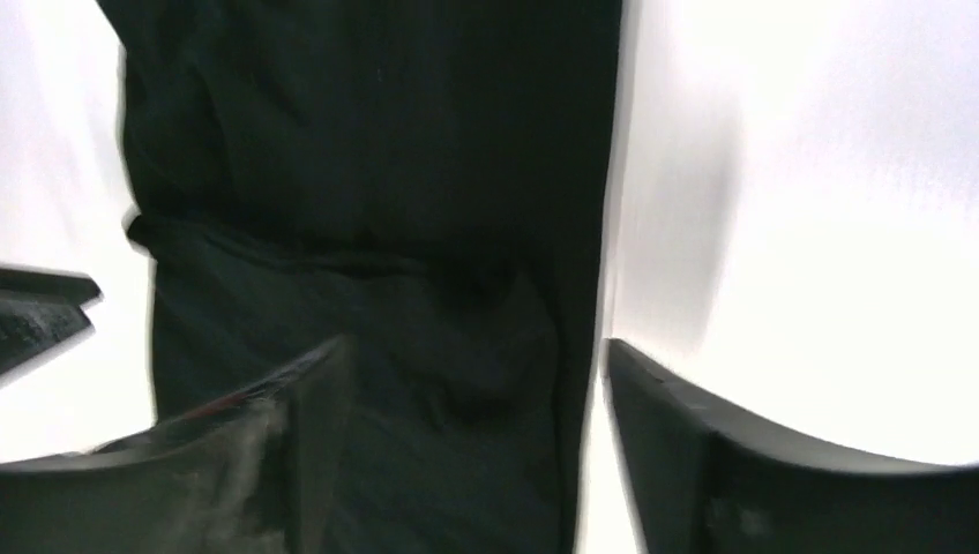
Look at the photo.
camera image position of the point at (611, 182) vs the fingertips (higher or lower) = higher
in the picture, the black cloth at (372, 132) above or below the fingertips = above
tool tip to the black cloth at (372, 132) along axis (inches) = 3.7
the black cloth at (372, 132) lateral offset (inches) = left by 1.7
